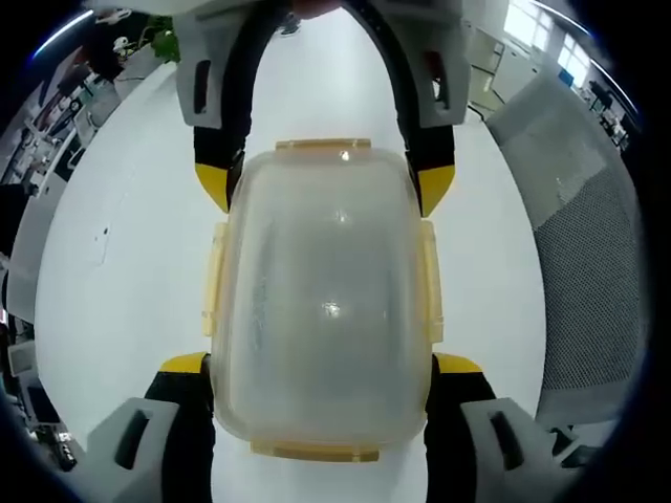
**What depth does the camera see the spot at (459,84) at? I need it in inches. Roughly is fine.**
Looks like 2 in.

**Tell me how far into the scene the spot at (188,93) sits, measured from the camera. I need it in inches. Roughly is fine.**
3 in from the camera.

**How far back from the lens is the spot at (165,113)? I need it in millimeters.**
Looks like 309 mm.

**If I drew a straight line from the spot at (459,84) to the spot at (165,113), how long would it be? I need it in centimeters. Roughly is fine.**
That's roughly 53 cm.

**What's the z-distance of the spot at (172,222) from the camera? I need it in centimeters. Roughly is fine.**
It's roughly 20 cm from the lens.

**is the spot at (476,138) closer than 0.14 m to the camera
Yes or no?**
No.

